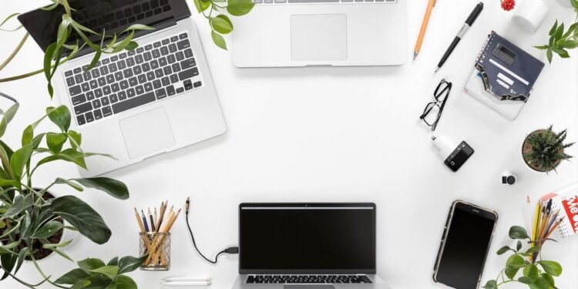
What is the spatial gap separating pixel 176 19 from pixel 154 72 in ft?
0.46

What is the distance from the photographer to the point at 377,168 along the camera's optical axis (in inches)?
42.7

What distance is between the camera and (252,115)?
1.09 metres

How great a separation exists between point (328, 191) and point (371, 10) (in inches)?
18.3

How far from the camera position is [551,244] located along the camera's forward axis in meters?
1.08

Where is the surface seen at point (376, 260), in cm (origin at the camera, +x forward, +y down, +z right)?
(107, 29, 22)

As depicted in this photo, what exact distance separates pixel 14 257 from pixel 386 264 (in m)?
0.82

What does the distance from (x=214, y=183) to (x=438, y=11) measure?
0.72m

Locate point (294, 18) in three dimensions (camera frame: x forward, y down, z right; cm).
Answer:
(105, -31, 1)

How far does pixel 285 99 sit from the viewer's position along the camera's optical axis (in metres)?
1.09

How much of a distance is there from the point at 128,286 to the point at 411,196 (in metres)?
0.69

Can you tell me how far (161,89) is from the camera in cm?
104

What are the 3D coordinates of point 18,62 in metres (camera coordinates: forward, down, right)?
(1.08, -0.21, -0.69)

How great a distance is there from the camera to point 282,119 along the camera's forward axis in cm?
109

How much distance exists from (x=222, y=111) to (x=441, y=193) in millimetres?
597

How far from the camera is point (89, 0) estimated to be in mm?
986

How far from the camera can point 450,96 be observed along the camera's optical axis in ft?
3.56

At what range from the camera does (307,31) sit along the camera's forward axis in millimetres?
1053
